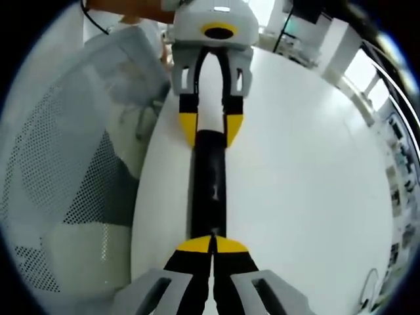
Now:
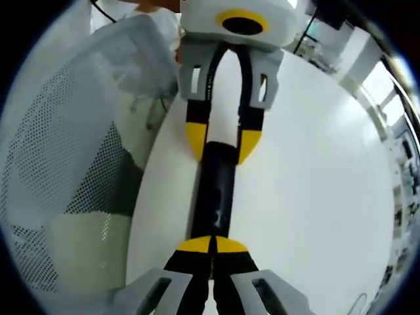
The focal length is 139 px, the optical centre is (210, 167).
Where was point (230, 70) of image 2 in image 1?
[214, 71]
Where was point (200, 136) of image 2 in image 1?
[192, 124]
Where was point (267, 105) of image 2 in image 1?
[245, 93]
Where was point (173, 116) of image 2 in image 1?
[167, 111]
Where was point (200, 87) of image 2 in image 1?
[189, 83]
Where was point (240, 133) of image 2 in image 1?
[225, 119]
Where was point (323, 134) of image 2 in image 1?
[304, 119]
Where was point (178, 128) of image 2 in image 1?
[172, 120]
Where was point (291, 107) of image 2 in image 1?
[271, 99]
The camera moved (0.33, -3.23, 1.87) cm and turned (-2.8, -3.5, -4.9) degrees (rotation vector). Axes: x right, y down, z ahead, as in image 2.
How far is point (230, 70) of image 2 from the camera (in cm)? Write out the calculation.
In image 1: (214, 71)
Lens distortion: too large to triangulate
Depth ~ 24.8 cm
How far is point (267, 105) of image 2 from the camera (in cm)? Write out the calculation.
In image 1: (245, 93)
Lens distortion: too large to triangulate
Depth ~ 11.6 cm
